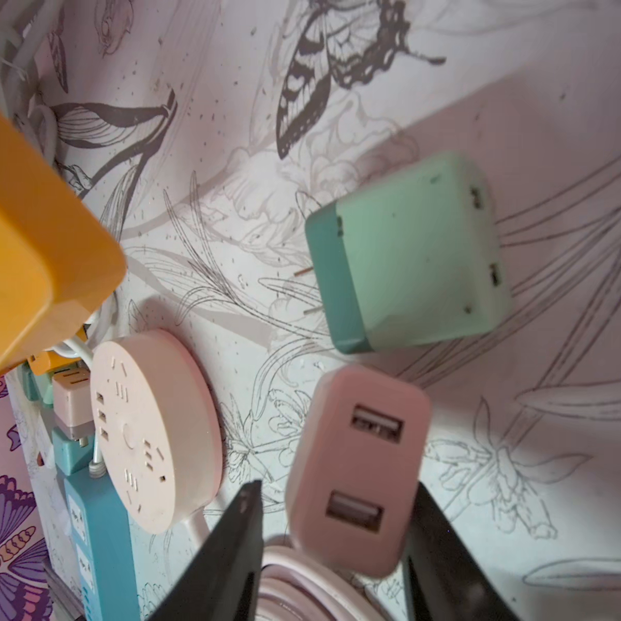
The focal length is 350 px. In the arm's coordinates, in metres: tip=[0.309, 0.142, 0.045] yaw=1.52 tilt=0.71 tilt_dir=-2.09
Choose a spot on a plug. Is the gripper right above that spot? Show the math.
Plug: pixel (150, 397)
Spot straight below the gripper: (397, 442)
Error right in the image ≈ -0.120 m
Error up in the image ≈ -0.006 m (as if seen from straight overhead; perspective puts the point's pixel above the landing spot)
Image right, in the arm's axes = (cos(yaw), sin(yaw)) = (cos(1.52), sin(1.52)) = (0.051, 0.999)
Image up, in the arm's axes = (-sin(yaw), cos(yaw)) = (-0.999, 0.051)
Move = error right × image right + error up × image up = -0.120 × (0.051, 0.999) + (-0.006) × (-0.999, 0.051) = (0.000, -0.120) m
Goal = tip + move = (0.309, 0.142) + (0.000, -0.120) = (0.309, 0.022) m
Length of the move = √(0.000² + (-0.120)²) = 0.120 m
Lined up (within 0.02 m)? 0.120 ≥ 0.02, so no
